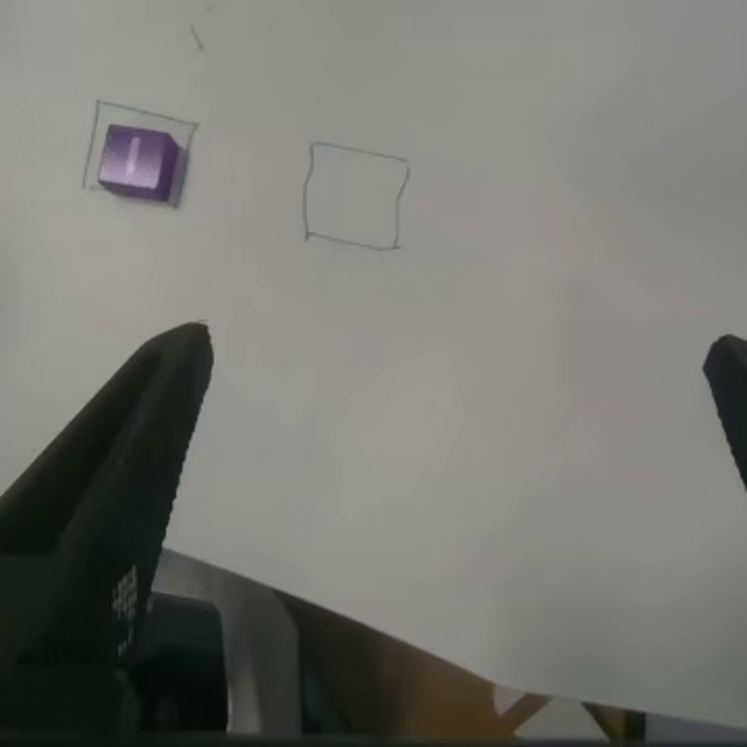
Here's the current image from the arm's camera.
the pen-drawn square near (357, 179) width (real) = 5 cm
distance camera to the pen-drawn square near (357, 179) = 34 cm
